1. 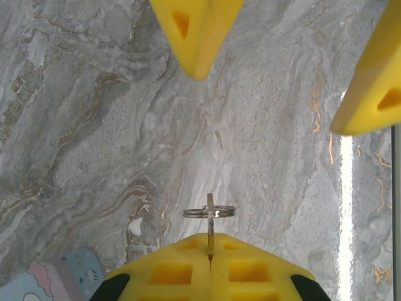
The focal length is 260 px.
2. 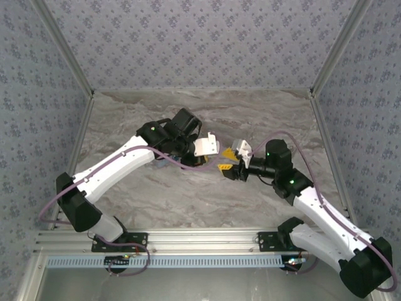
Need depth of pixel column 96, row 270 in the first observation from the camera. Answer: 11.9 in
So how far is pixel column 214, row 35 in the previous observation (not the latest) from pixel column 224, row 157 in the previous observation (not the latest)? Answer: 9.4 in
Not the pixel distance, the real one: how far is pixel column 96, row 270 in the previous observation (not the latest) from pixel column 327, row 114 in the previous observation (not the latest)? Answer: 12.9 in
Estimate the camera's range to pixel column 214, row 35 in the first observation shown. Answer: 3.1 in
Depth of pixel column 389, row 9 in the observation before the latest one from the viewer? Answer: 3.0 in
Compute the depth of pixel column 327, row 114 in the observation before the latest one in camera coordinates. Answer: 11.8 in
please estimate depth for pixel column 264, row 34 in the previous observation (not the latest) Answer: 12.8 in
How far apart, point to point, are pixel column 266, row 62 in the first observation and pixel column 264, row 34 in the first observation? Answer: 1.5 in
